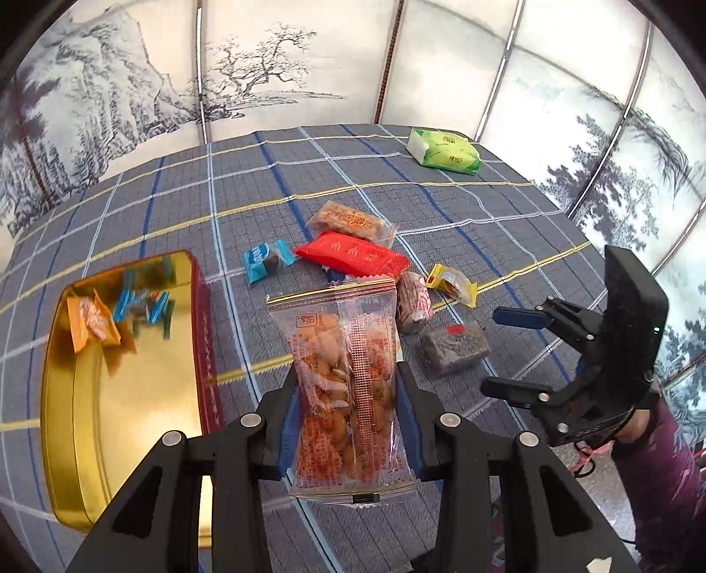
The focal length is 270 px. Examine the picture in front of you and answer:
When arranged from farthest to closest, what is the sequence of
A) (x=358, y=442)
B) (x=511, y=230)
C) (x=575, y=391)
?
(x=511, y=230)
(x=575, y=391)
(x=358, y=442)

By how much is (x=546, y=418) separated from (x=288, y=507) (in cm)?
18.9

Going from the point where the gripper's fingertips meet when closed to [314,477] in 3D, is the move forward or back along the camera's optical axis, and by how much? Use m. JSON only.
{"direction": "back", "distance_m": 0.027}

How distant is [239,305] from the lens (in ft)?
0.801

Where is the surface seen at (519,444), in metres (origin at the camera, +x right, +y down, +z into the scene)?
(0.050, 0.043, 0.061)

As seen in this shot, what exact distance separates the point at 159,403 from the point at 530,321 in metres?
0.339

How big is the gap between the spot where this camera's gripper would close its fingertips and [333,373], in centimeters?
1.7

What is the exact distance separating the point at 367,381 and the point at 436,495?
0.474 ft

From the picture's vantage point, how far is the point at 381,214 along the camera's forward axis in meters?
0.354

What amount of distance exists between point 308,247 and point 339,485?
0.222m

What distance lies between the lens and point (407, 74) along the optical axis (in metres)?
0.586

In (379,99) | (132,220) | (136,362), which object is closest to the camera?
(136,362)

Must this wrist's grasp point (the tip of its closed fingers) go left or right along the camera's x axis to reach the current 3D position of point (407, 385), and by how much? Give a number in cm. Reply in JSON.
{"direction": "right", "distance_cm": 2.3}

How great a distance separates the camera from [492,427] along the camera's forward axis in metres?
0.206

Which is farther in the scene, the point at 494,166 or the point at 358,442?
the point at 494,166

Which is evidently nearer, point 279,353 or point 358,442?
point 358,442

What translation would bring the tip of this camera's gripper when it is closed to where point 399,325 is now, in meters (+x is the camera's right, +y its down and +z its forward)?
(0.044, -0.012, 0.114)

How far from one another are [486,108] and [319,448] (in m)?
1.180

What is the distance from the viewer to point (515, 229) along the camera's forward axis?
15.85 inches

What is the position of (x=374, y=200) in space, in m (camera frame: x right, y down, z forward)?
(0.033, -0.143, 0.372)

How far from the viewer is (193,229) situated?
29.5 cm

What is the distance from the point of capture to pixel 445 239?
34.7 centimetres

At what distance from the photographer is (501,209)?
435mm

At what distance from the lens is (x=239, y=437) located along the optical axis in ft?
0.225

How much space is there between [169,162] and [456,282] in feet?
1.810

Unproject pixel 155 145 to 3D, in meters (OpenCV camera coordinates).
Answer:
(-0.490, -0.387, 0.462)
